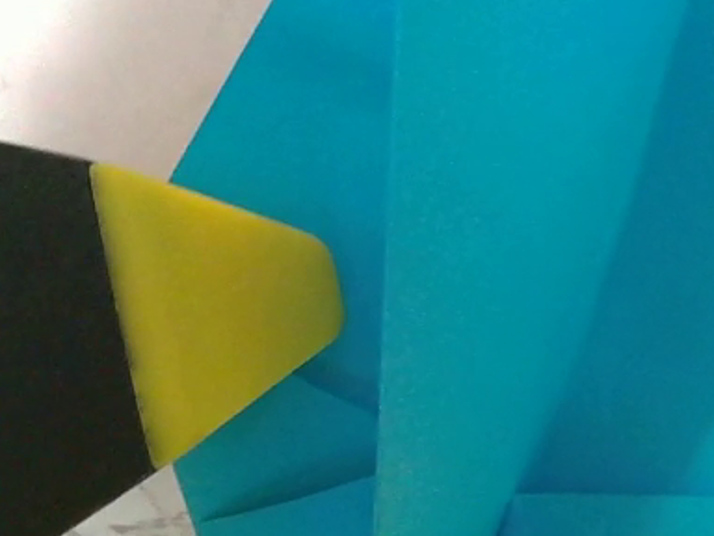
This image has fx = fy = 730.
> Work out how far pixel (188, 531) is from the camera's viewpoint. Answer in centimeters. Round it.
15 cm
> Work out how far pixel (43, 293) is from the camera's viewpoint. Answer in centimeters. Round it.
8 cm
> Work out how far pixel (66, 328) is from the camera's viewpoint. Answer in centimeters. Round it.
8 cm
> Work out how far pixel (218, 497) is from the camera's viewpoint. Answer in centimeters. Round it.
13 cm
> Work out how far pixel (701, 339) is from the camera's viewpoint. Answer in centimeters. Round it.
10 cm
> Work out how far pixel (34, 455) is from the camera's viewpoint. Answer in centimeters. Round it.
8 cm
